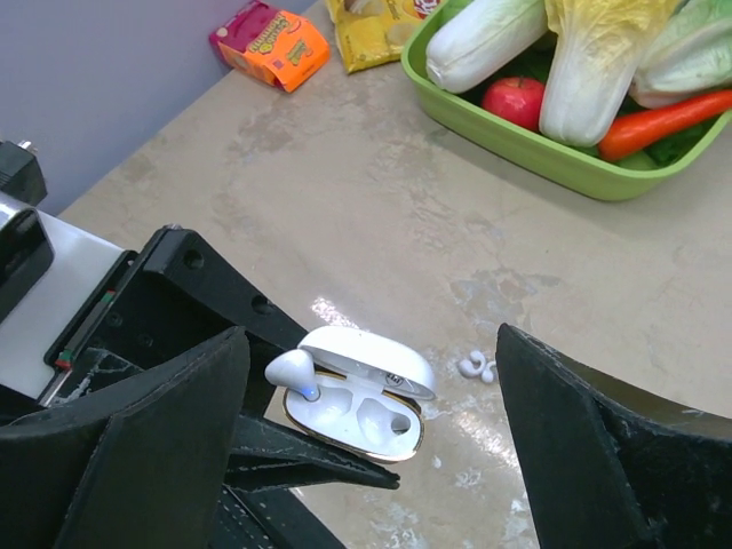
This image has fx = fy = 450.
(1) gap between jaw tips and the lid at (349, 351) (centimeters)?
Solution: Something like 1.4 cm.
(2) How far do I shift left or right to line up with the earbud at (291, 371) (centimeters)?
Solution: Around 2.8 cm to the left.
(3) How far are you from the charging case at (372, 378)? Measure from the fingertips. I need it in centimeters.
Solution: Approximately 2.6 cm.
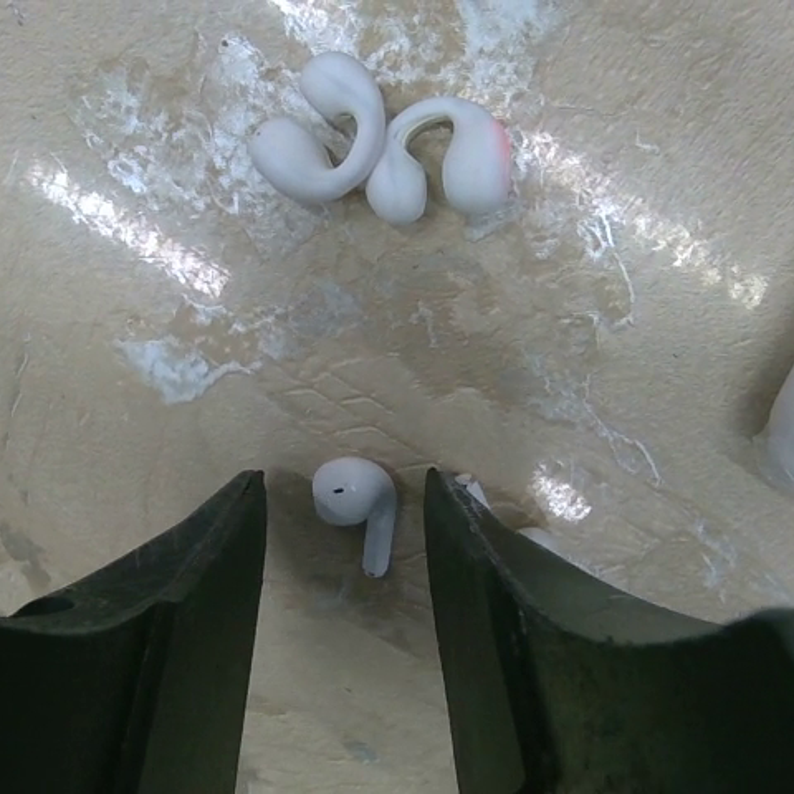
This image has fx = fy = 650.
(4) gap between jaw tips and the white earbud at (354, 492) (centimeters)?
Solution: Something like 0.3 cm.
